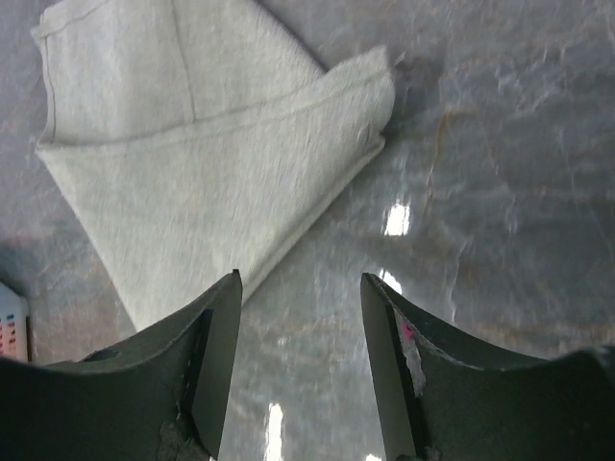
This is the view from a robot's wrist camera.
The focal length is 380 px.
The z-distance from the camera to the spot at (166,345) is 81 mm.
Looking at the spot at (438,59) and the spot at (59,285), the camera sits closer to the spot at (438,59).
Measured point to point, the spot at (492,69) and the spot at (59,285) are 448 mm apart.
The distance from the spot at (438,59) to the spot at (219,236) is 153 mm.
Taking depth into account, the spot at (113,235) and the spot at (166,345) are 257 mm apart.
In camera coordinates, the spot at (492,69) has a depth of 141 mm.
The depth of the spot at (268,391) is 230 mm.
As for the spot at (113,235) and the spot at (219,236), the farther away is the spot at (113,235).
